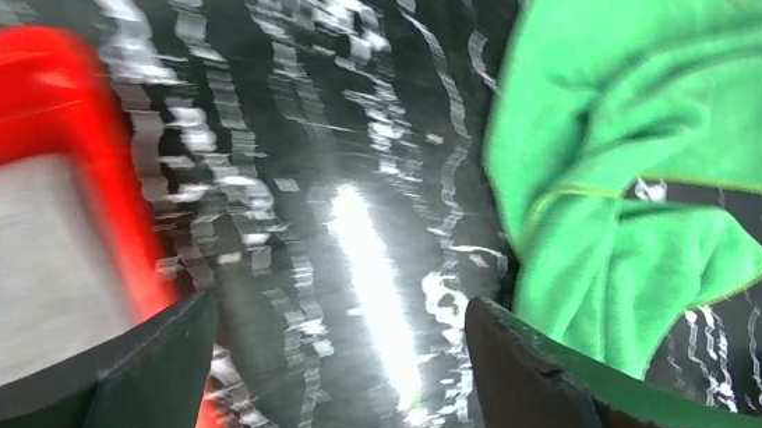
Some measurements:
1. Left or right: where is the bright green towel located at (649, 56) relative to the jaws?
right
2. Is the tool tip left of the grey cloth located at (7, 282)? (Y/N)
N
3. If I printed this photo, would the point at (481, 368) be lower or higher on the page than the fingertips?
lower
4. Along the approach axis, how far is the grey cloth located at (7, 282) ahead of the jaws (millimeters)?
92
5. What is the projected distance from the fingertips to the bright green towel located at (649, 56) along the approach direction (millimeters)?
246
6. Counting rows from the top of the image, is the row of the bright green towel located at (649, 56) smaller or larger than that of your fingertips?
smaller
